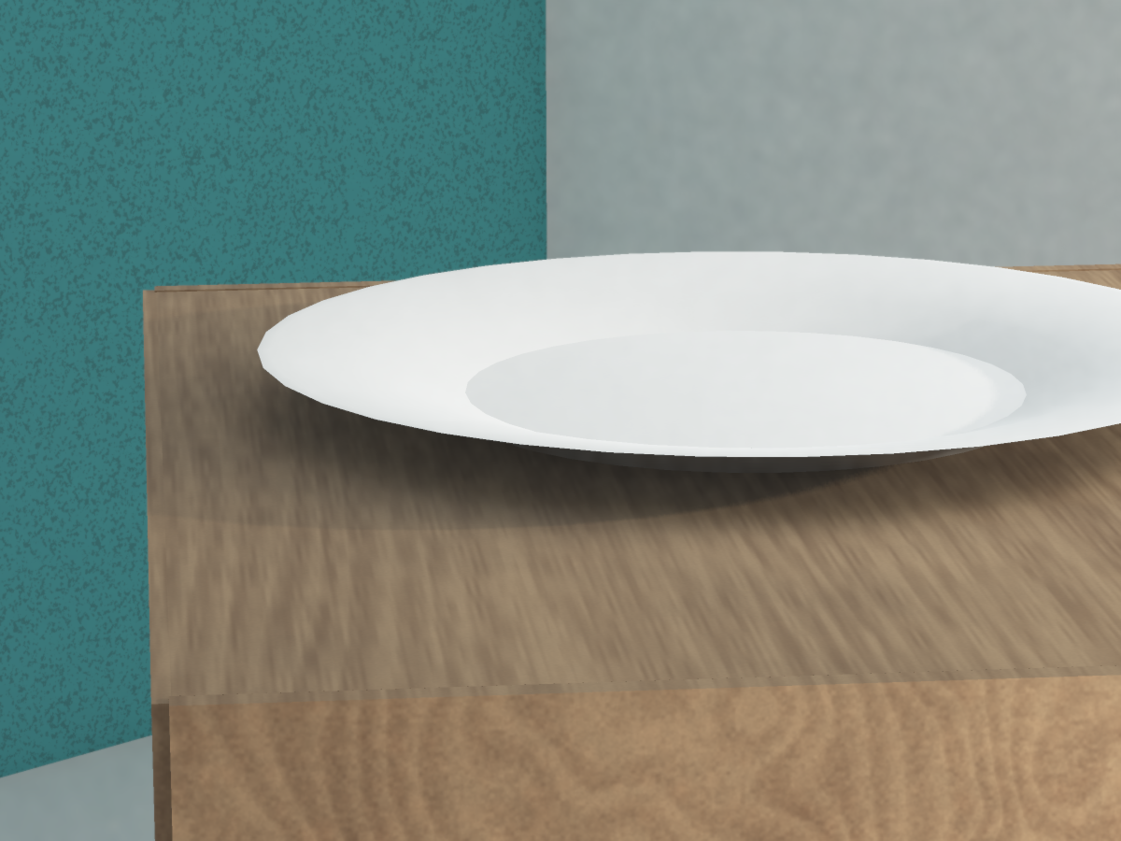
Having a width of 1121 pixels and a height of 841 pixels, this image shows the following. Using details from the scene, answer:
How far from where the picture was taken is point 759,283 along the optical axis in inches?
46.48

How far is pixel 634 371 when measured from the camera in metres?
1.10

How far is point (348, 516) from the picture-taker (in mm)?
972

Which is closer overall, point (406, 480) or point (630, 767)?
point (630, 767)

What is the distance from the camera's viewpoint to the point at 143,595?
4.74 m

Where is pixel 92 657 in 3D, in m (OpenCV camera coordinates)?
(-0.527, 0.266, 4.698)

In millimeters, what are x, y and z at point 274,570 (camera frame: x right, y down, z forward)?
(-63, 33, 926)

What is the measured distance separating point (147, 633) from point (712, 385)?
3707 mm

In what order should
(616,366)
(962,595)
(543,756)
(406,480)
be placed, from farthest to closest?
(616,366) → (406,480) → (962,595) → (543,756)

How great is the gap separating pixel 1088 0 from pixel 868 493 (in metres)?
3.55

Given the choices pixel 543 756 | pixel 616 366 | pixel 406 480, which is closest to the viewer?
pixel 543 756

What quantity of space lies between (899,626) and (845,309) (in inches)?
11.48

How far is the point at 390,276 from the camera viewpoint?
194.43 inches

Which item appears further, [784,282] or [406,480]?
[784,282]

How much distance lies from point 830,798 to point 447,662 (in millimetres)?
83

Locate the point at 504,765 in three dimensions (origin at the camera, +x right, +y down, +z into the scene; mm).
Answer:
(-11, 69, 834)

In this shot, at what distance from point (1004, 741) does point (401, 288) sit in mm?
355

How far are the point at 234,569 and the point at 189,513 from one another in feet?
0.17

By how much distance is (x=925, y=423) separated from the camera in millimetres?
1045

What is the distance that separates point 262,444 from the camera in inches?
41.07

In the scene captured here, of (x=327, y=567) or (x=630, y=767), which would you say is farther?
(x=327, y=567)

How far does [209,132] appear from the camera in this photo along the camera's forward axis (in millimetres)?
4700

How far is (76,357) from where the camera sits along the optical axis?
15.133 feet
